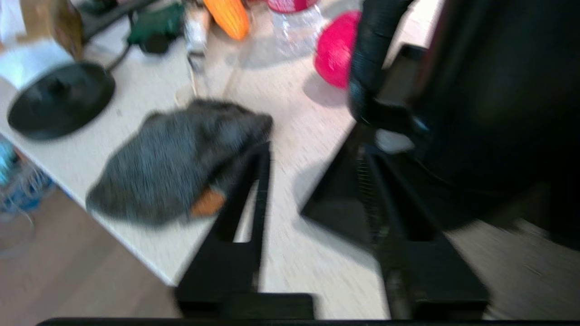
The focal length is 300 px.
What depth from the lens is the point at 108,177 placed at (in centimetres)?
31.2

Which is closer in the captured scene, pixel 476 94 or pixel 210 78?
pixel 476 94

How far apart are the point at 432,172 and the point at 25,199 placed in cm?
147.8

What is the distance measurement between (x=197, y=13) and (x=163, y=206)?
0.957ft

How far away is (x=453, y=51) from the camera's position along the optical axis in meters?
0.179

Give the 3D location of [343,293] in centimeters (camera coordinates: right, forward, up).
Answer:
(4.2, 23.4, -10.0)

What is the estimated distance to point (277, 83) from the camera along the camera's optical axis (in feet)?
1.190

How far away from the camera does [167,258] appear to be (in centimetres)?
26.6

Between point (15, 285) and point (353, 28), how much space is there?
4.509ft

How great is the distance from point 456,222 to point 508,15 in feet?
0.523

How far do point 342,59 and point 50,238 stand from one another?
1269 mm

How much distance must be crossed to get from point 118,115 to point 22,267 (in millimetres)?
1089

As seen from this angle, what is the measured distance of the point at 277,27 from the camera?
0.354m

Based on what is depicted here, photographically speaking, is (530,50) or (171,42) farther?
(171,42)

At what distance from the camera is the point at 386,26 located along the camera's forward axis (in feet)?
0.524

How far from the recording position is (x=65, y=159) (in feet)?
1.137

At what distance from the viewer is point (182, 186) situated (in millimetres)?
276

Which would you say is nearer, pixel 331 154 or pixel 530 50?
pixel 530 50

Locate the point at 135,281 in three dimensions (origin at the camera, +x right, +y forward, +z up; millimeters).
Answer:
(-492, 932, -362)

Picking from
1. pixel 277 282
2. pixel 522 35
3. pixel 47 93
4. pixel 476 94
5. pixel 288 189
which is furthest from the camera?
pixel 47 93

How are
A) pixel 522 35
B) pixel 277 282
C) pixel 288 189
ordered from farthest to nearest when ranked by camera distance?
pixel 288 189, pixel 277 282, pixel 522 35

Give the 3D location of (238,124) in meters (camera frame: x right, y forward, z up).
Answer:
(-0.051, 0.286, 0.042)

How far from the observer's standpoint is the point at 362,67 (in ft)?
0.607
